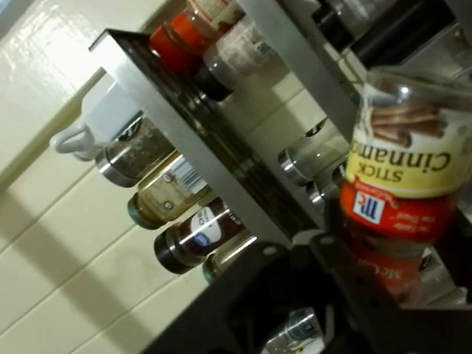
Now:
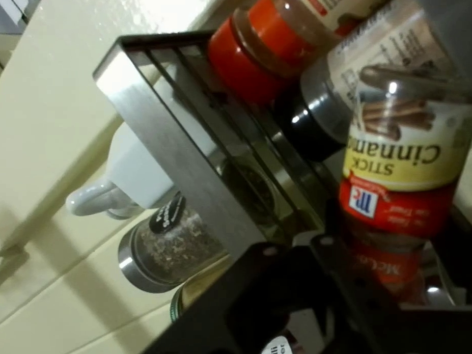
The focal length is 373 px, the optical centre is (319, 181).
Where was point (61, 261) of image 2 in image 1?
[15, 227]
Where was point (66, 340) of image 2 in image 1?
[10, 308]
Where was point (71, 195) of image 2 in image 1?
[53, 138]
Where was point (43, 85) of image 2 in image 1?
[20, 76]
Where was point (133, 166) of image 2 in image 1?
[103, 112]
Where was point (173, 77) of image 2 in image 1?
[131, 56]
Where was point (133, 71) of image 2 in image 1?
[115, 47]
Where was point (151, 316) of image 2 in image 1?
[98, 258]
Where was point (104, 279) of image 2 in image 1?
[55, 234]
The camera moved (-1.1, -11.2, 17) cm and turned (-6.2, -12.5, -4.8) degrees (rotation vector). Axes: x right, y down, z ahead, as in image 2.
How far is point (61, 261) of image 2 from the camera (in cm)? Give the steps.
In image 1: (15, 227)
Lens distortion: small
Without the rotation = (15, 227) rotated by (6.2, 12.5, 4.8) degrees = (132, 164)
Disparity in y = 164 - 261 = -97 px
Pixels from centre = 164 - 181 = -17 px
Depth = (focal length * move down - pixels from centre * move ahead) / disparity = (373 * (-11.2) - (-17) * 17) / (-97) = (-4177.6 - (-289)) / (-97) = -3888.6 / (-97) = 40.1 cm
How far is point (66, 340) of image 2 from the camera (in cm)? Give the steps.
In image 1: (10, 308)
Lens distortion: small
Without the rotation = (10, 308) rotated by (6.2, 12.5, 4.8) degrees = (127, 232)
Disparity in y = 232 - 340 = -108 px
Pixels from centre = 232 - 181 = 51 px
Depth = (focal length * move down - pixels from centre * move ahead) / disparity = (373 * (-11.2) - 51 * 17) / (-108) = (-4177.6 - 867) / (-108) = -5044.6 / (-108) = 46.7 cm
